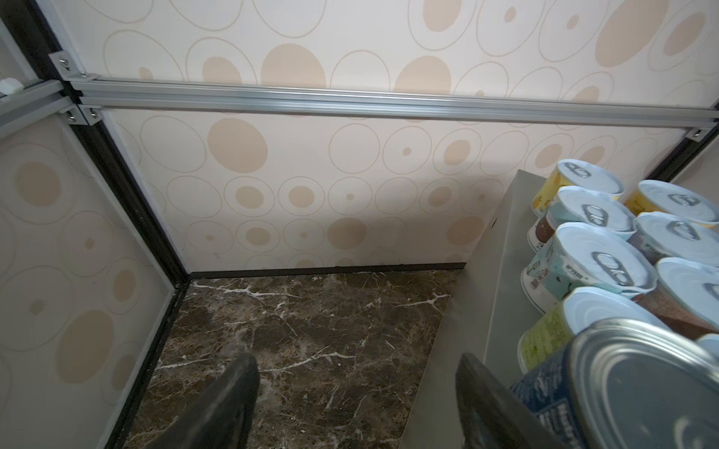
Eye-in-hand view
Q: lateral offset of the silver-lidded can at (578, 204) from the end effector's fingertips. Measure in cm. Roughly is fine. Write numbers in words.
right: twenty-four centimetres
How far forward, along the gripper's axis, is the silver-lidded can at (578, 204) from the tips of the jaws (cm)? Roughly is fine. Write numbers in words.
nineteen centimetres
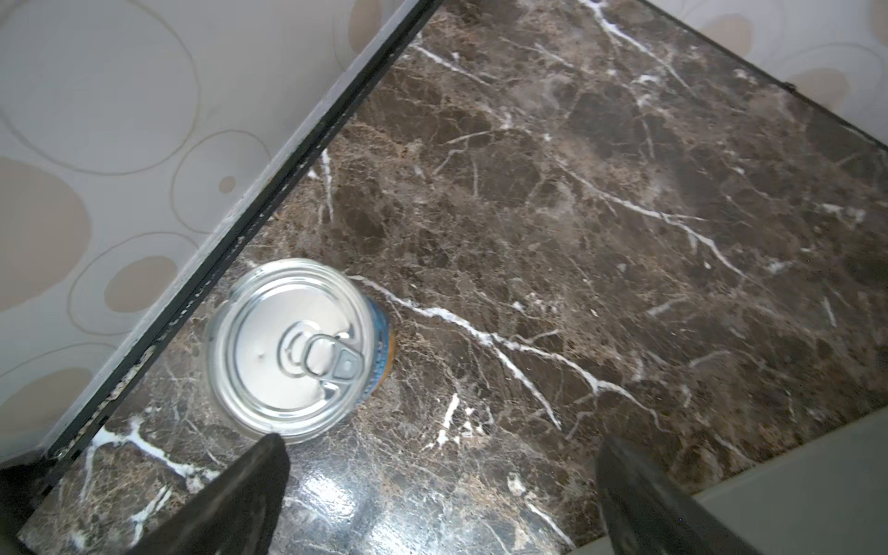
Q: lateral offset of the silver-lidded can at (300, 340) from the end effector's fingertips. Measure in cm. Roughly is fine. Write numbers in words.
left: seven centimetres
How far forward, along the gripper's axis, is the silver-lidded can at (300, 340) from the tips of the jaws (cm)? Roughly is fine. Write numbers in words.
seven centimetres
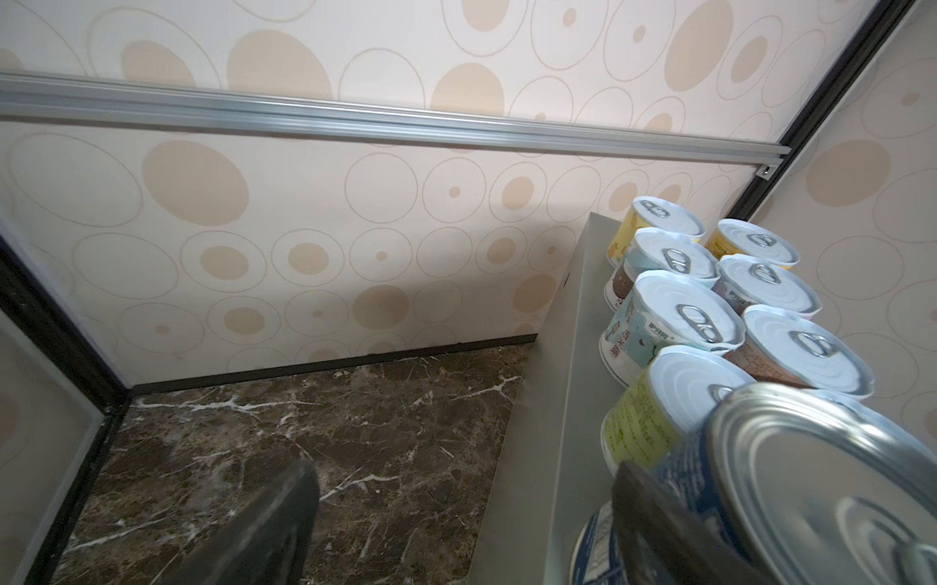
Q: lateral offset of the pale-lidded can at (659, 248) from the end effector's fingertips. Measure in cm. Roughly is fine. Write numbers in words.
right: eighteen centimetres
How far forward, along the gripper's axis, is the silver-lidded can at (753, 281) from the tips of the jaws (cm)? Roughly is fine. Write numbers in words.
nineteen centimetres
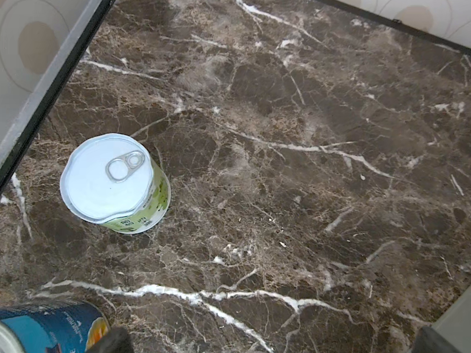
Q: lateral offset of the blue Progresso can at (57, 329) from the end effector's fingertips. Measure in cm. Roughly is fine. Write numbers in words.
left: fifteen centimetres
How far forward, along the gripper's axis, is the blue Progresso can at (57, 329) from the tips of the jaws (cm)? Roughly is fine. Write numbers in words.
seven centimetres
